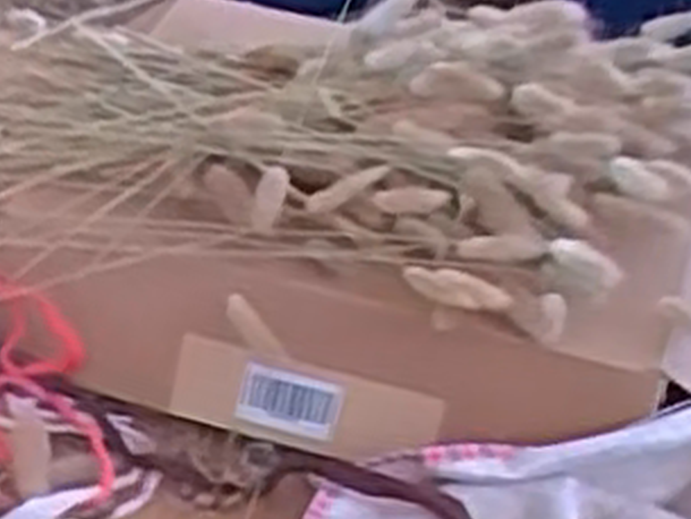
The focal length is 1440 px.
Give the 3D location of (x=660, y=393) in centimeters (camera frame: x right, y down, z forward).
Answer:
(14.3, 6.1, 66.6)

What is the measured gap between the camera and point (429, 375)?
691 mm

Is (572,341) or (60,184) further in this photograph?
(60,184)

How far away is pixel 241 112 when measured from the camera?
0.72m

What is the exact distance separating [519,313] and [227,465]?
0.547ft

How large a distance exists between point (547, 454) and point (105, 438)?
226mm

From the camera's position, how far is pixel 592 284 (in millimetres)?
659

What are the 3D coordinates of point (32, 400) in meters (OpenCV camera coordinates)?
(-0.161, 0.072, 0.735)

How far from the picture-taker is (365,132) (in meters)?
0.70

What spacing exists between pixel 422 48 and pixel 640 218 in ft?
0.49

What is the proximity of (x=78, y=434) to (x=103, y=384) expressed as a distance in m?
0.03

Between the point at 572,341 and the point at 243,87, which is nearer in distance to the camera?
the point at 572,341

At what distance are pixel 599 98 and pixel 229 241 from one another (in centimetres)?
18.5

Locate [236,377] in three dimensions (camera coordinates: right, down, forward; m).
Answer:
(-0.054, 0.059, 0.720)

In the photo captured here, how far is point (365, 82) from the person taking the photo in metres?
0.71

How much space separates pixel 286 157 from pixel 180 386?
5.07 inches

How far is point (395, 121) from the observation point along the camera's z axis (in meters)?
0.70

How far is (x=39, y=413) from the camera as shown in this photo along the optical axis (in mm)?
732

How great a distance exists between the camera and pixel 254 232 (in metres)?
0.69

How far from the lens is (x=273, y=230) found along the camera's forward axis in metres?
0.69
